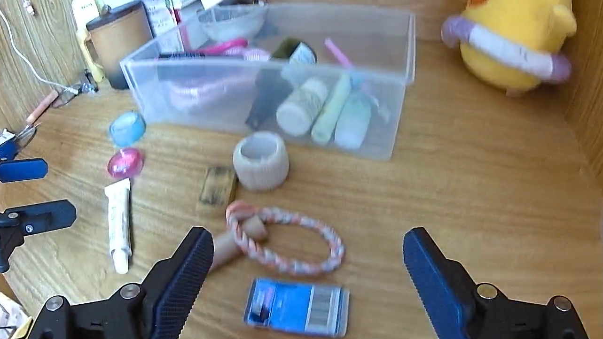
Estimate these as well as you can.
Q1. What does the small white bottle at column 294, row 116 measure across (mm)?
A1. I'd put it at 24mm.

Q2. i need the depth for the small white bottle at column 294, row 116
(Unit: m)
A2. 0.216m or so.

